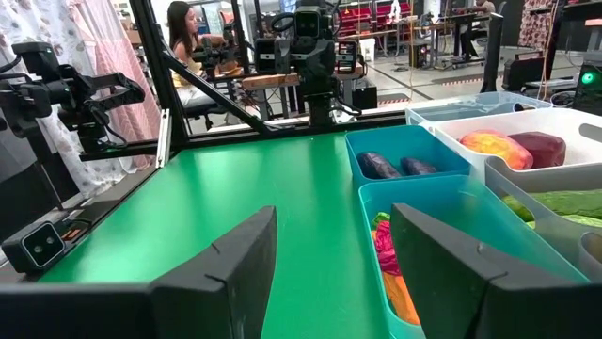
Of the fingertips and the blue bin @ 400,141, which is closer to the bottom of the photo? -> The fingertips.
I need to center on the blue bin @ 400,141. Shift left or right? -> Right.
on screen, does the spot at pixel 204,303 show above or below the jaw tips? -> Below.
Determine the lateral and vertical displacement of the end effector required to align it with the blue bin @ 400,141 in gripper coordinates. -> 6.2 inches right / 3.2 inches down.
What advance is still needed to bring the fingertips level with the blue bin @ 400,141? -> 16.0 inches.
